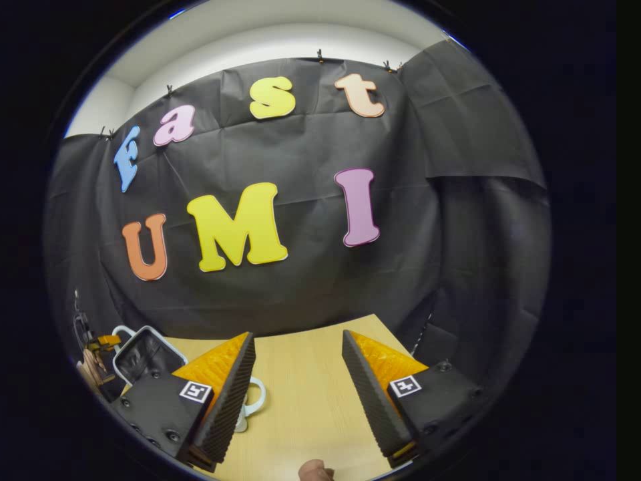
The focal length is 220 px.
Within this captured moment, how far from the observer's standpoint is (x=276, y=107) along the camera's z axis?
0.67 metres

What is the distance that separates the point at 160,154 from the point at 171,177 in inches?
6.22

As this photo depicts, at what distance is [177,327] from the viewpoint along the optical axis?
2.417 feet

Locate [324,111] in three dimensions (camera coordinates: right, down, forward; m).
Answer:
(0.033, -0.598, 0.708)

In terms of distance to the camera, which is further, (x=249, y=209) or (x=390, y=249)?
(x=390, y=249)

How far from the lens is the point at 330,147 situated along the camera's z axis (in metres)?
0.73

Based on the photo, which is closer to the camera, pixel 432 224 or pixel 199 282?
pixel 199 282

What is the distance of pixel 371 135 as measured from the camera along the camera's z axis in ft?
2.43

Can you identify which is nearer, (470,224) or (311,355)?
(311,355)

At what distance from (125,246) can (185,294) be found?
0.40 m

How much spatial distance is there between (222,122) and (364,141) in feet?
1.89

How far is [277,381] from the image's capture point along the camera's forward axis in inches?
20.35

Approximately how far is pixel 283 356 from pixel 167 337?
630 mm

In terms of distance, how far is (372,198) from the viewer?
76.4cm

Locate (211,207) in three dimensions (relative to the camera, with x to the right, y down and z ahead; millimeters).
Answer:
(-393, -139, 680)

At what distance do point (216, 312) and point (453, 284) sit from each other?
3.613ft

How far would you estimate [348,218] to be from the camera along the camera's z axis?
753 millimetres

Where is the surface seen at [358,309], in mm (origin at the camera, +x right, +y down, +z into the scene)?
(169, 332, 844)

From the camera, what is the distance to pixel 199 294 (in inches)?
28.53

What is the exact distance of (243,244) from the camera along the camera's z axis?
2.344ft

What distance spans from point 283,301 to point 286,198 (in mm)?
442
